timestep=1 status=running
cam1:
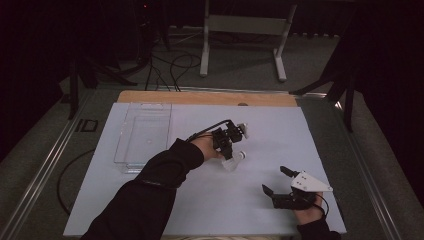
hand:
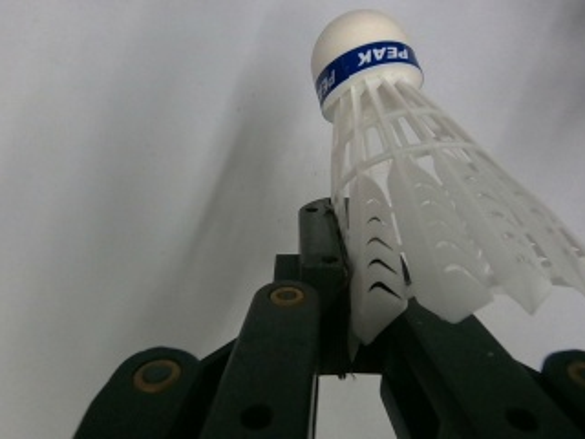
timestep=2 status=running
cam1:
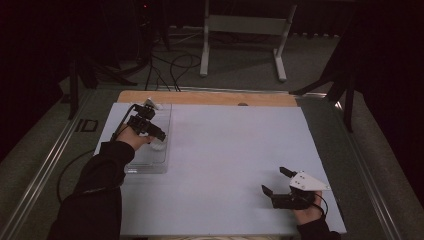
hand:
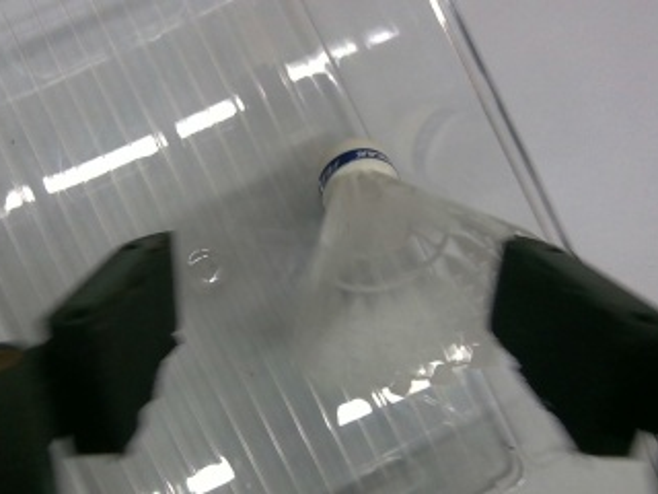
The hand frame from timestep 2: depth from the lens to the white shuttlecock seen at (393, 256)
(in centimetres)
17.0
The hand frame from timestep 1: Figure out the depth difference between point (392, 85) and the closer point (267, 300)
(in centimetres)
2.7
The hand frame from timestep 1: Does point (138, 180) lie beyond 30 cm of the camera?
no
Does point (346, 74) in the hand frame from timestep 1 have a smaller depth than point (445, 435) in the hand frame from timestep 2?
yes
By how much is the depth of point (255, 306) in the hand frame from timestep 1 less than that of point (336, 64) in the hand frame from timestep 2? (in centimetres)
9.6
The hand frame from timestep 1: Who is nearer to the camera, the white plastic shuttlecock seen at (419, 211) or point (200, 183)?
white plastic shuttlecock seen at (419, 211)
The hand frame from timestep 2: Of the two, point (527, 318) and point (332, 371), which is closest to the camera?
point (527, 318)
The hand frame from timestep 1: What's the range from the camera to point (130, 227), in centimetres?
17.1
